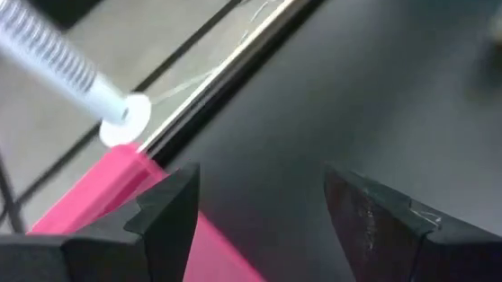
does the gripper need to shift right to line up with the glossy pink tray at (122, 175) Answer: Nope.
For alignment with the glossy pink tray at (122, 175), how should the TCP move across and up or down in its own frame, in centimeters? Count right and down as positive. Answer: [-13.6, 10.9]
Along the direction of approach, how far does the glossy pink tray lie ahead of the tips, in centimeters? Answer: 18.5
